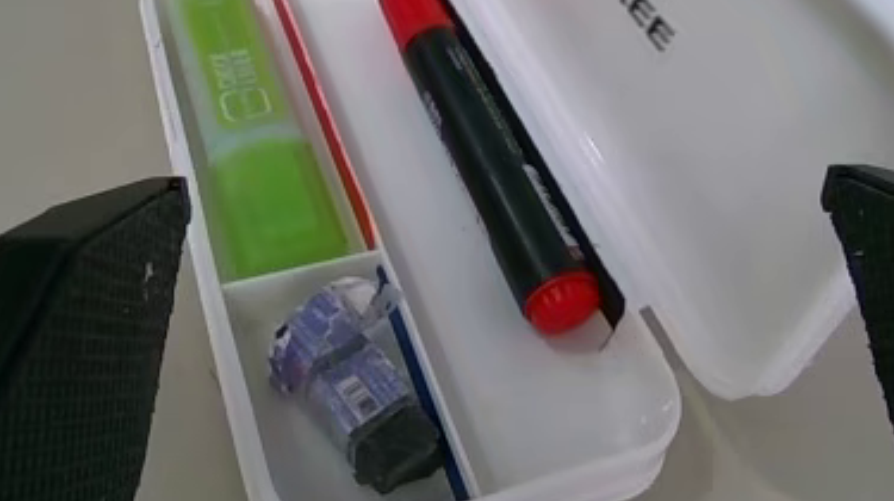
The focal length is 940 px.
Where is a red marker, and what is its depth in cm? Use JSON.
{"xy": [537, 254], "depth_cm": 21.6}
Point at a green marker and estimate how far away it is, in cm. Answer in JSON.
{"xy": [268, 201], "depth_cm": 22.8}
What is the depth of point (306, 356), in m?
0.195
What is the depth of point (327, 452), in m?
0.194
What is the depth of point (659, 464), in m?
0.190
